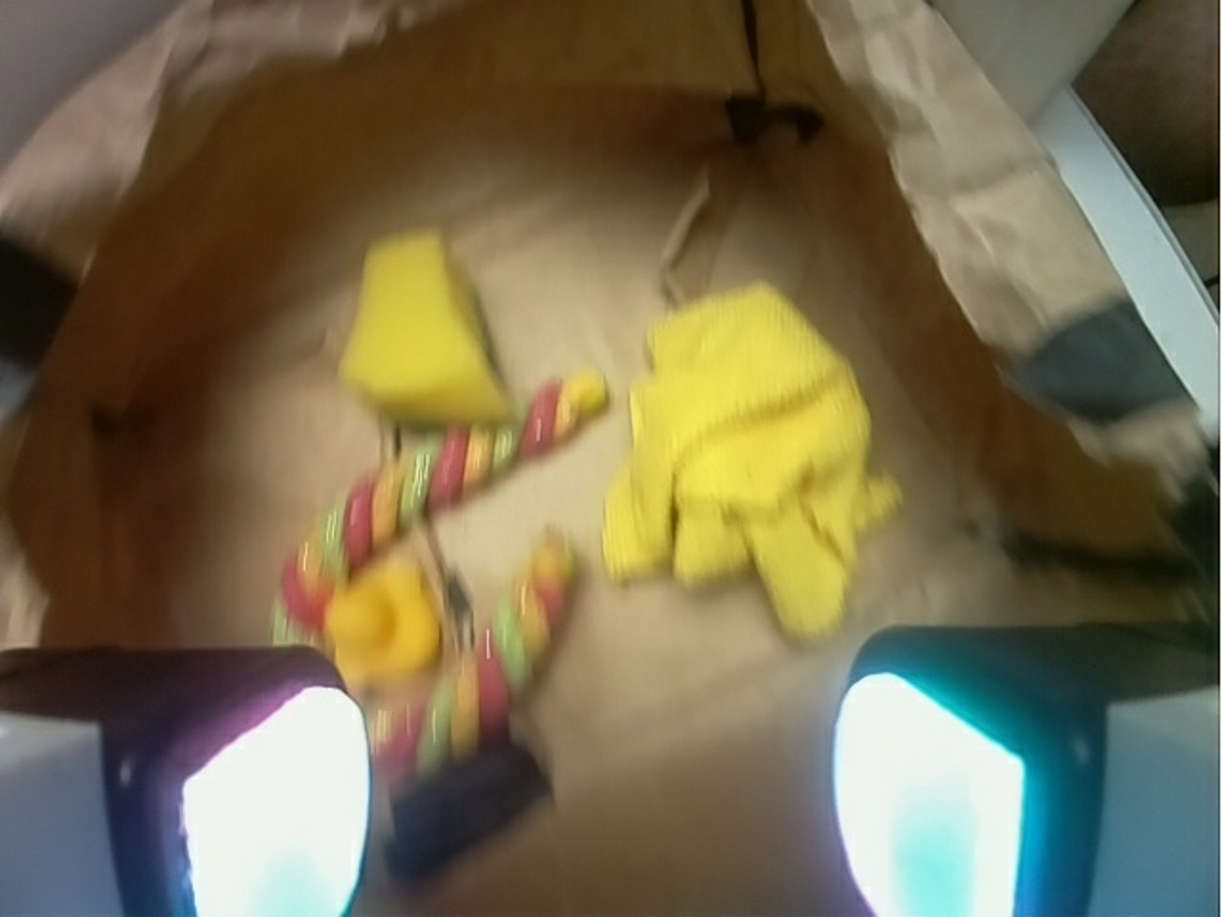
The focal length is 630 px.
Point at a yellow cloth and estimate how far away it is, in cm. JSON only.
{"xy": [745, 476], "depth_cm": 15.7}
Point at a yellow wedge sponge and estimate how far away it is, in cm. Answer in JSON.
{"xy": [417, 348], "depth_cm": 17.5}
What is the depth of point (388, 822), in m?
0.174
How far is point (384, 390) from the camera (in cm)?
17.5
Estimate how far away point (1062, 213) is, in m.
0.103
